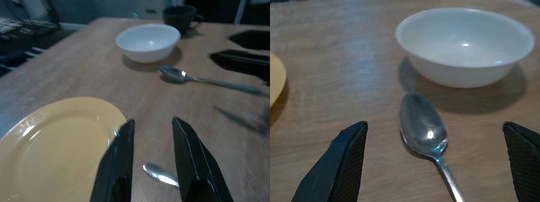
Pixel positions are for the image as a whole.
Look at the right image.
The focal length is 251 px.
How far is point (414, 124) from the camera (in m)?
0.207
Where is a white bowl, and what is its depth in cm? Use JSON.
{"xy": [465, 45], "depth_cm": 31.6}
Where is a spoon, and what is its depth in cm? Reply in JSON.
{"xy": [426, 132], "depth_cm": 20.0}
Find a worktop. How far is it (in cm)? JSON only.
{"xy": [335, 26], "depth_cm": 39.4}
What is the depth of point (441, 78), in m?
0.236
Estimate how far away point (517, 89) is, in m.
0.260
